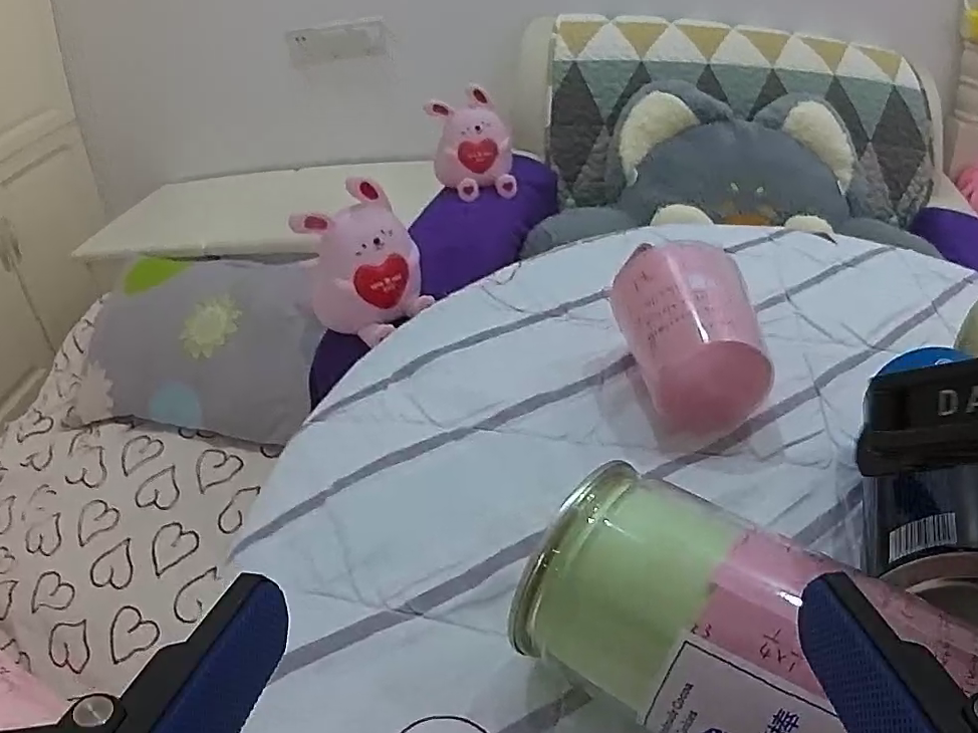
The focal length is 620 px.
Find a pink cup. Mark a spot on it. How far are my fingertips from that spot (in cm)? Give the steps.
Where the fingertips would meet: pixel (537, 561), depth ~ 13.1 cm
Pink cup: pixel (689, 332), depth ~ 24.3 cm
Ahead = object depth - fingertip depth = 24.3 - 13.1 = 11.2 cm
Right of the fingertips ~ 6.0 cm
Down from the fingertips ~ -6.2 cm
Distance = sqrt(ahead**2 + right**2 + down**2) = sqrt(11.2**2 + 6.0**2 + (-6.2)**2) = 14.1 cm
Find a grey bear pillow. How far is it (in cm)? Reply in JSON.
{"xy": [734, 162], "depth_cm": 79.0}
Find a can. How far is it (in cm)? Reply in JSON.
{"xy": [950, 533], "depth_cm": 15.2}
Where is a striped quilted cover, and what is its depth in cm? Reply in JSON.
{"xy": [453, 503], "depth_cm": 24.0}
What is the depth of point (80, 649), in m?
0.59
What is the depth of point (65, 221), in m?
1.34
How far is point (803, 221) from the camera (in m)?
0.78
